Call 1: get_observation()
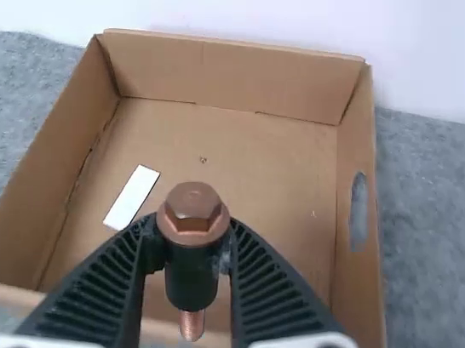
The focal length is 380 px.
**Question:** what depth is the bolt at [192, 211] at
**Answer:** Approximately 0.113 m

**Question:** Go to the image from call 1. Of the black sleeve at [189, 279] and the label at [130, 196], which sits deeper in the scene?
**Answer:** The label

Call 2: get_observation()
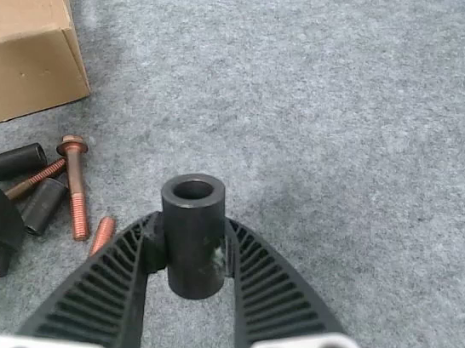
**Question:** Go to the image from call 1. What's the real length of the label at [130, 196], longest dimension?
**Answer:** Approximately 0.053 m

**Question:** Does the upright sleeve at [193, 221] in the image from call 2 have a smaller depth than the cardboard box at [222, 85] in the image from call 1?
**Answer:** Yes

